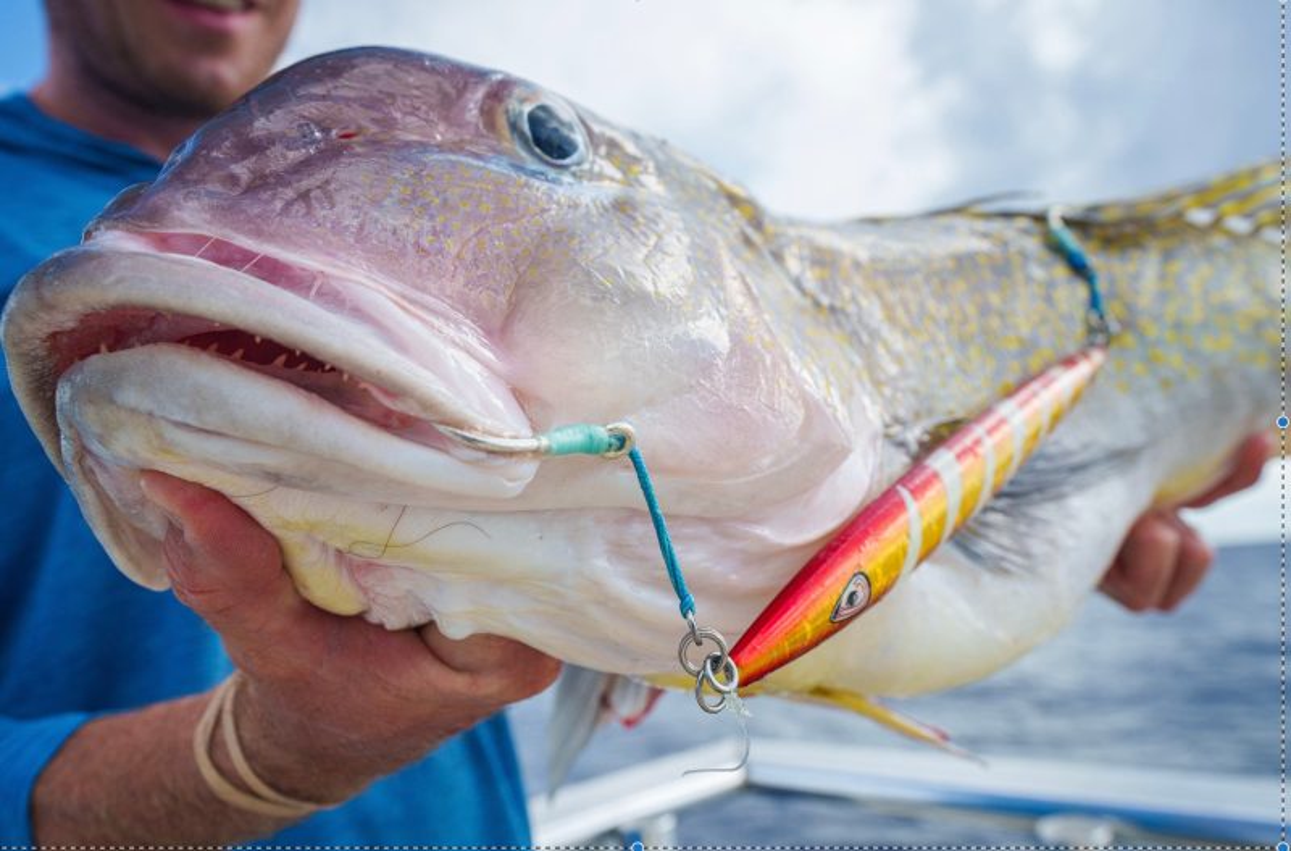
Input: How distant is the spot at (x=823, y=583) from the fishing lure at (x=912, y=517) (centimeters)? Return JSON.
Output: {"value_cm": 4.8}
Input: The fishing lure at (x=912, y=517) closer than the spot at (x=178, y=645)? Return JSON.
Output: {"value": true}
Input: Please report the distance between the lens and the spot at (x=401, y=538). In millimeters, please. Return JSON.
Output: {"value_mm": 323}
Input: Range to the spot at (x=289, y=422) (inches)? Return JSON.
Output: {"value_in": 11.3}
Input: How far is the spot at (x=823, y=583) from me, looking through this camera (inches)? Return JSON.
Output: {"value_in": 13.8}
